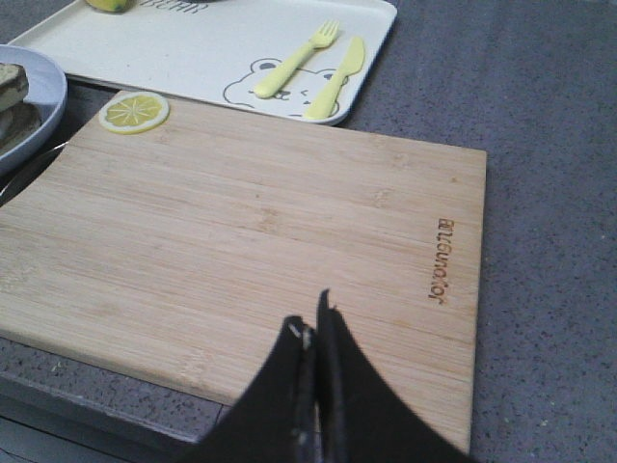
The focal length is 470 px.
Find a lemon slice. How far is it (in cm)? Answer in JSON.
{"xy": [133, 113], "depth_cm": 41.1}
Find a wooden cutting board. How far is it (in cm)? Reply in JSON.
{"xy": [159, 253], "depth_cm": 31.1}
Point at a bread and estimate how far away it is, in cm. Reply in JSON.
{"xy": [13, 81], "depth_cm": 38.0}
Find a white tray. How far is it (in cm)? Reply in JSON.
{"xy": [204, 52], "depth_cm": 51.8}
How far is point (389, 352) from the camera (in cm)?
26.1
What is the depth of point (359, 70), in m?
0.487
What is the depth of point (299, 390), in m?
0.080
